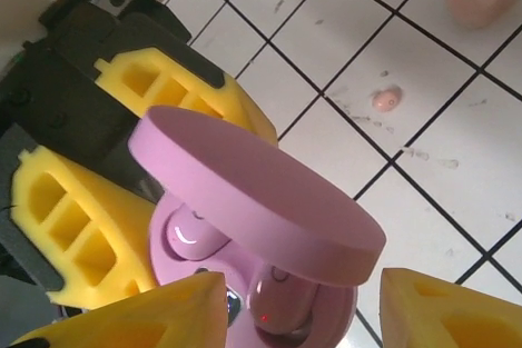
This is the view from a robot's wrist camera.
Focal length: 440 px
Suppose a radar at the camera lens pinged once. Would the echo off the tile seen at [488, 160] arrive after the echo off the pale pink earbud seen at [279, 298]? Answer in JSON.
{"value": "yes"}
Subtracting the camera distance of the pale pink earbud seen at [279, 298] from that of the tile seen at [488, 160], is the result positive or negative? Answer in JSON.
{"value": "positive"}
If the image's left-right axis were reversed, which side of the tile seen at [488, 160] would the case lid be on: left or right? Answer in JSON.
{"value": "right"}
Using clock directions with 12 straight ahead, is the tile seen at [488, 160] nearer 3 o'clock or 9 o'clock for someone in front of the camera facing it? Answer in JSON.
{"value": "9 o'clock"}
